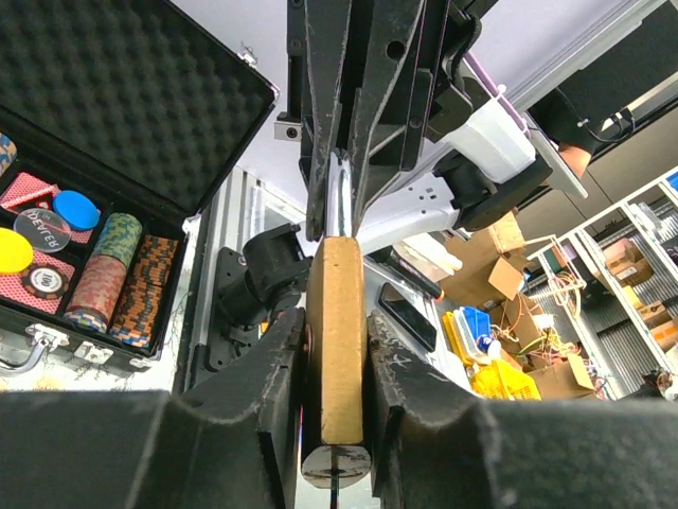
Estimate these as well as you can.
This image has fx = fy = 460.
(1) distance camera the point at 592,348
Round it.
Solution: 12ft
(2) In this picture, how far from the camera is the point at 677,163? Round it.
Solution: 13ft
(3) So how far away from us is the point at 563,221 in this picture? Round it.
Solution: 14ft
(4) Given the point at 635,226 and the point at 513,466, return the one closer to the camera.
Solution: the point at 513,466
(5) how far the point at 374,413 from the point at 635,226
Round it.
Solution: 15ft
